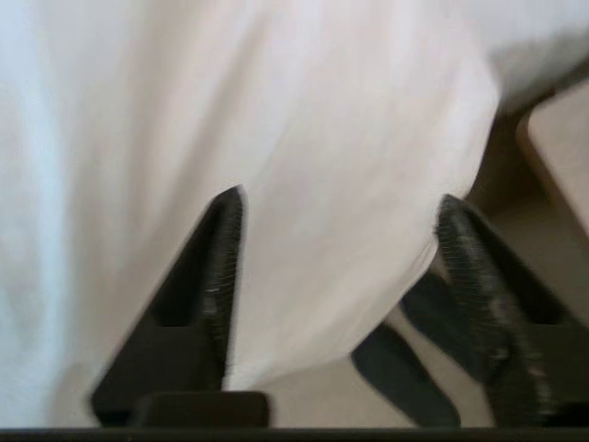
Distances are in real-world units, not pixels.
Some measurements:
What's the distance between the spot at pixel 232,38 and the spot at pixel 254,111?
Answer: The distance of the spot at pixel 232,38 from the spot at pixel 254,111 is about 3.2 centimetres.
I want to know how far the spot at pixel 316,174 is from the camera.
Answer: From the look of it, the spot at pixel 316,174 is 18.6 centimetres from the camera.
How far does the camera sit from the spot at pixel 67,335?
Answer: Seen from the camera, the spot at pixel 67,335 lies at a depth of 19.6 centimetres.
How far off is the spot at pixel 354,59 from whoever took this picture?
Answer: In camera coordinates, the spot at pixel 354,59 has a depth of 18.7 centimetres.
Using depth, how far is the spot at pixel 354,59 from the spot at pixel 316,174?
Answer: The distance of the spot at pixel 354,59 from the spot at pixel 316,174 is about 5.8 centimetres.
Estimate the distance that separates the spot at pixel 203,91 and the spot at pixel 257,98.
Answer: As the crow flies, the spot at pixel 203,91 to the spot at pixel 257,98 is 2.3 centimetres.
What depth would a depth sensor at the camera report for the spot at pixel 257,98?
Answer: The z-distance from the camera to the spot at pixel 257,98 is 17.5 centimetres.
